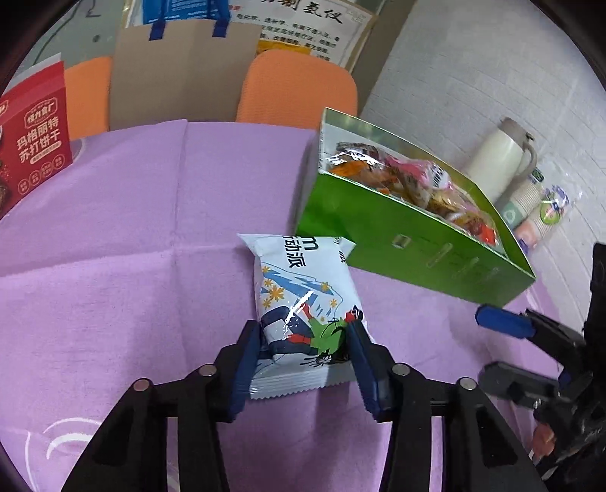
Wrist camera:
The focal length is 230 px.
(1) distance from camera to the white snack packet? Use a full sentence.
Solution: The distance between the lens and the white snack packet is 11.1 centimetres.
